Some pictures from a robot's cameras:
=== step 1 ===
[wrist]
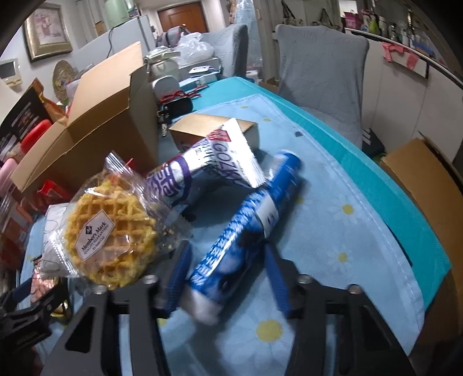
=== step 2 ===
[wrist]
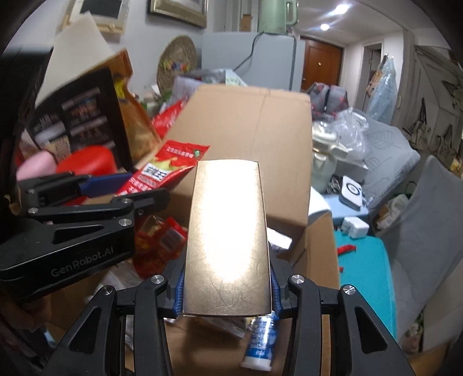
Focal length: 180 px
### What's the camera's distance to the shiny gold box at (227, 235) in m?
0.095 m

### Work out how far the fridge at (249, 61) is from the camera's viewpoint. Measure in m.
0.644 m

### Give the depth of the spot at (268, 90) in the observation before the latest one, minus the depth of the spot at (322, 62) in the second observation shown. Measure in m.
-1.264 m

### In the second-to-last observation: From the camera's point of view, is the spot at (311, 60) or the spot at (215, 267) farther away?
the spot at (311, 60)

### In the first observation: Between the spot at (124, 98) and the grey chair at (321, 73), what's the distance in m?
0.755 m

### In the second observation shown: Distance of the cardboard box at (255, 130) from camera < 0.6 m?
yep

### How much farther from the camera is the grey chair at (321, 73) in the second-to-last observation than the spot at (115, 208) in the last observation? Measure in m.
0.470 m

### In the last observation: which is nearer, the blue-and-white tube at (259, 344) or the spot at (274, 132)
the blue-and-white tube at (259, 344)

